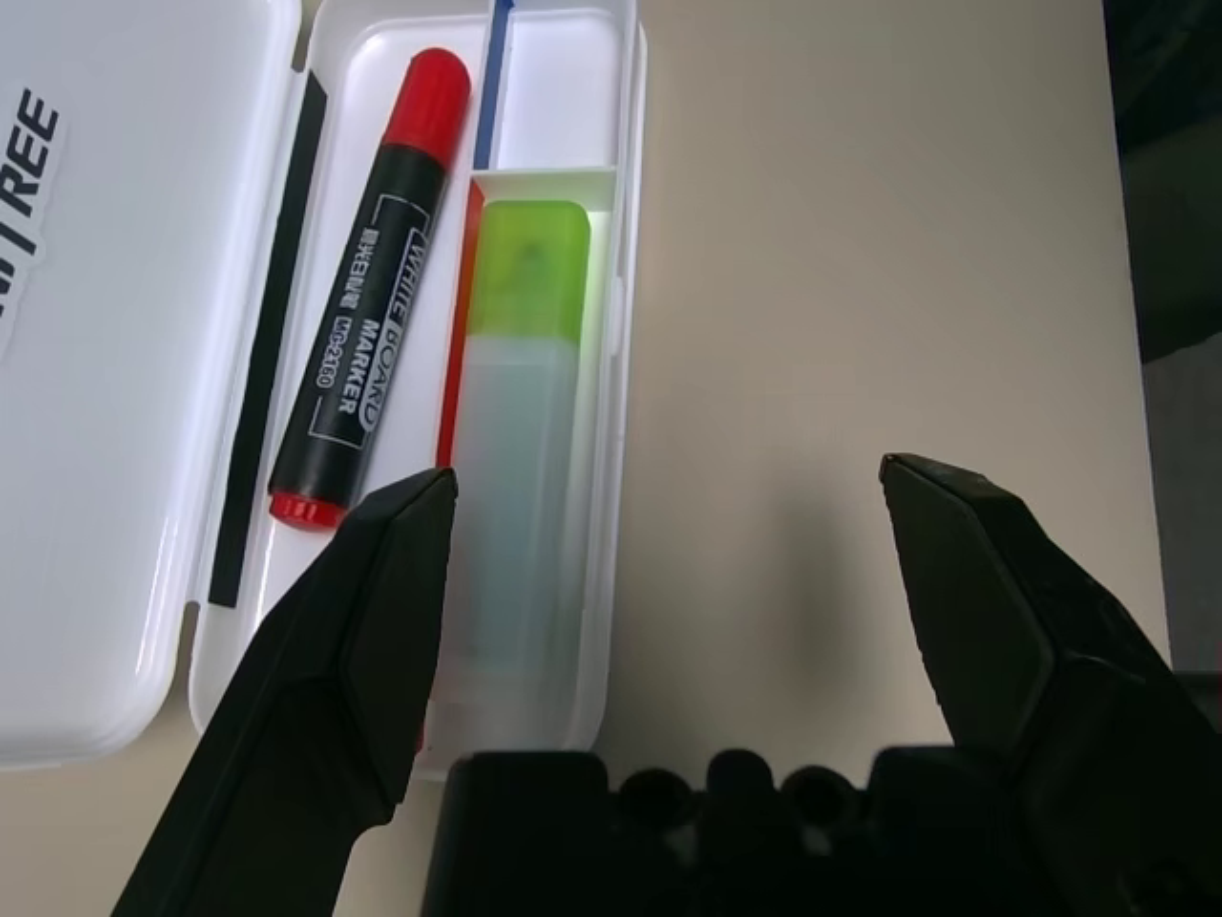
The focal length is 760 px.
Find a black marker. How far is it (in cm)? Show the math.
Pixel: (340, 396)
Endpoints: (337, 277), (412, 301)
Apparent size = √((412 - 337)² + (301 - 277)²) = 79 px
Physical size ≈ 1.7 cm
Distance from the camera = focal length · physical size / apparent size = 760 · 1.7 / 79 = 16.4 cm
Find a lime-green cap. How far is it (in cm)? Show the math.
Pixel: (531, 256)
Endpoints: (475, 263), (585, 273)
Apparent size = √((585 - 475)² + (273 - 263)²) = 110 px
Physical size ≈ 2.6 cm
Distance from the camera = focal length · physical size / apparent size = 760 · 2.6 / 110 = 18.0 cm
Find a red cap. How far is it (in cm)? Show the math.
Pixel: (434, 94)
Endpoints: (400, 94), (465, 116)
Apparent size = √((465 - 400)² + (116 - 94)²) = 69 px
Physical size ≈ 1.6 cm
Distance from the camera = focal length · physical size / apparent size = 760 · 1.6 / 69 = 17.6 cm
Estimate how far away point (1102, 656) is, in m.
0.071
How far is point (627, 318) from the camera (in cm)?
17.9
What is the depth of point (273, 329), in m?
0.180
